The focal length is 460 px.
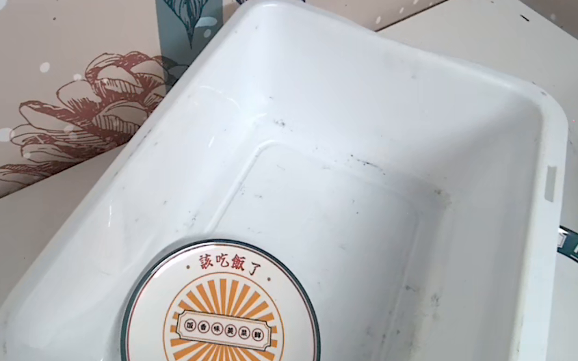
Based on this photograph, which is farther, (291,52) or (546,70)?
(546,70)

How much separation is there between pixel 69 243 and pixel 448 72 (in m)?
0.385

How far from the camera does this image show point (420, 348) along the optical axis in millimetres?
460

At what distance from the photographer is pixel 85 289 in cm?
34.3

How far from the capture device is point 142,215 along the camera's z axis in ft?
1.272

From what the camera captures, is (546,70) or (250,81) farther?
(546,70)

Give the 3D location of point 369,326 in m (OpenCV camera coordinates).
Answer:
(0.072, 0.130, 0.462)

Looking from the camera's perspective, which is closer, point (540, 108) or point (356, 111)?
point (540, 108)

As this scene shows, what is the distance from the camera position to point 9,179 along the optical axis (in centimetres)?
48.0

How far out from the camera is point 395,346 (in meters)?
0.456

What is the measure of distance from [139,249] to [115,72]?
198 mm

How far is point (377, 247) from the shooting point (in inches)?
20.22

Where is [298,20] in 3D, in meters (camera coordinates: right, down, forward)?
(0.006, -0.160, 0.498)

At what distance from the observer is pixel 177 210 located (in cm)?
45.4

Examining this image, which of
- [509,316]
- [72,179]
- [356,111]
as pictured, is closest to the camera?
[509,316]

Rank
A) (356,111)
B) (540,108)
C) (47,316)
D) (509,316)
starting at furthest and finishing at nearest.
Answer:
(356,111)
(540,108)
(509,316)
(47,316)

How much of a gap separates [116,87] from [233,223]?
197mm

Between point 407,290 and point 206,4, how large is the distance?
0.358 meters

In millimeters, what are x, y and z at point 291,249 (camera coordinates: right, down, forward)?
(-1, 67, 494)

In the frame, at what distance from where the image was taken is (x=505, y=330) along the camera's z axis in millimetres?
351

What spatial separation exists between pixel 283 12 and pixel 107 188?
26.8cm

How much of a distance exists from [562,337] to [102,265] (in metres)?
0.440

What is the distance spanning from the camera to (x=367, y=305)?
0.473m
